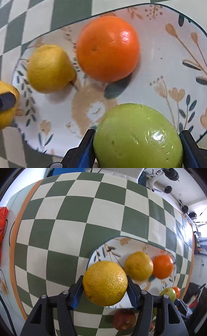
> Taking the orange @ (108, 48) as the reference, how far behind it is the yellow citrus @ (50, 69) in depth? Use cm. Return JSON.
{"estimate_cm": 3}
> Say which is more distant from the camera: the green apple @ (138, 148) or the spot at pixel (148, 34). Return JSON.
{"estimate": "spot at pixel (148, 34)"}
> what is distance of the spot at pixel (139, 100) to the camera
Use cm. Return JSON.
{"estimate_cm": 17}
> From where this photo was taken, how far away is the spot at pixel (155, 21)? Use cm. Return JSON.
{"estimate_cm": 15}
> Distance from camera to the spot at pixel (43, 134): does it exceed 40cm? Return JSON.
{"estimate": false}
> What's the z-distance of the spot at pixel (130, 65) from the camera? Use cm. Return JSON.
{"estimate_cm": 14}
